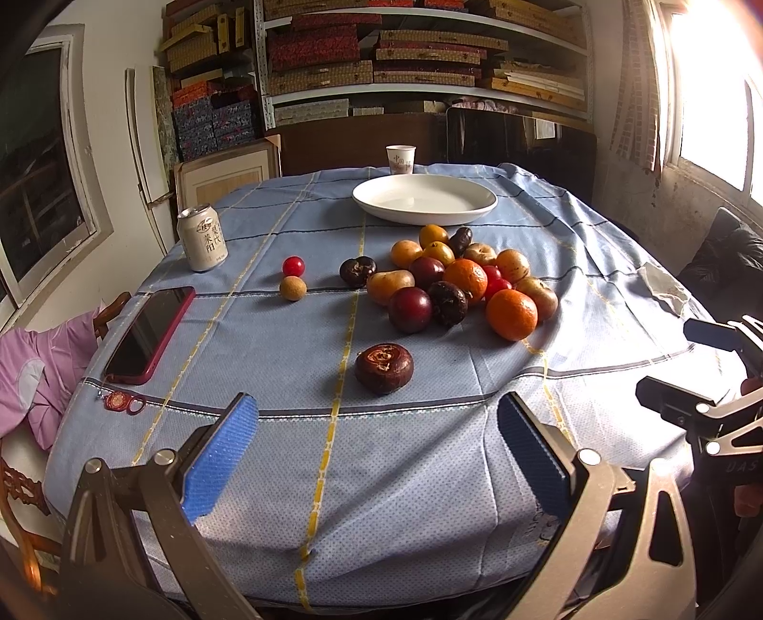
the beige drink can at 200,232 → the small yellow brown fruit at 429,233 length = 31.2 cm.
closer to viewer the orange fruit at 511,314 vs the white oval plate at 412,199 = The orange fruit.
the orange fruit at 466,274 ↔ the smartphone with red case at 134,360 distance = 35.6 cm.
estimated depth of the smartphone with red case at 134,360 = 23.2 cm.
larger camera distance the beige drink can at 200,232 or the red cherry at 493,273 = The beige drink can.
